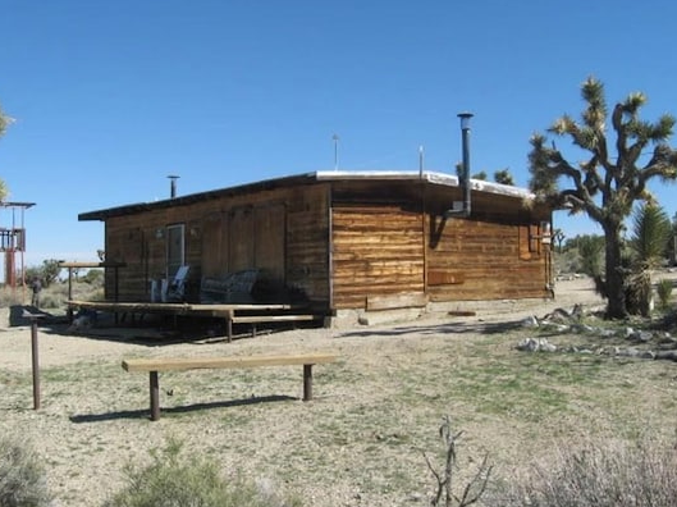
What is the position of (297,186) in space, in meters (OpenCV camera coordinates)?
(-0.90, -1.47, 16.57)

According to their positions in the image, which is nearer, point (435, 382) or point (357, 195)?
point (435, 382)

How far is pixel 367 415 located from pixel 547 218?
50.2 feet

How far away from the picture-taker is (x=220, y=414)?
7.33m

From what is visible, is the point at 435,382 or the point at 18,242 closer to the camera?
the point at 435,382

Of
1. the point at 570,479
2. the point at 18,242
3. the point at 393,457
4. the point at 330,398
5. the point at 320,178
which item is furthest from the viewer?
the point at 18,242

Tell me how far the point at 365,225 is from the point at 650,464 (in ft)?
42.4

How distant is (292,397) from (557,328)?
5.76m

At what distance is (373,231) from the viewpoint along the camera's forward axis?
16403 mm

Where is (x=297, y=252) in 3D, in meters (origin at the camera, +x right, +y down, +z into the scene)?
(-0.90, -0.01, 16.62)

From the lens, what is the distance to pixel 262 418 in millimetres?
7141

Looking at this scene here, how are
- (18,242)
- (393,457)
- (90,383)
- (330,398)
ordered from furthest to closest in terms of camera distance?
1. (18,242)
2. (90,383)
3. (330,398)
4. (393,457)

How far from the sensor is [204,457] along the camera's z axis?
5.79m

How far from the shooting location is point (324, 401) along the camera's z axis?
7809mm

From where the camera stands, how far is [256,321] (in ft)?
49.5

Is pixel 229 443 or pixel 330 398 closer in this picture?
pixel 229 443

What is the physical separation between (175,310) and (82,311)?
6586mm

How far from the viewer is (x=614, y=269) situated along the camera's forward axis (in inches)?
531

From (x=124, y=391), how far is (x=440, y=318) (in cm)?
955

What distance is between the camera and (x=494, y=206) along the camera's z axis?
63.9 ft

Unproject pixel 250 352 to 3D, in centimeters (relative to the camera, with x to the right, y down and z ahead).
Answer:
(-141, 158, 1206)

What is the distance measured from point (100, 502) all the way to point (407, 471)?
2.14 metres

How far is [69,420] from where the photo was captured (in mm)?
7233
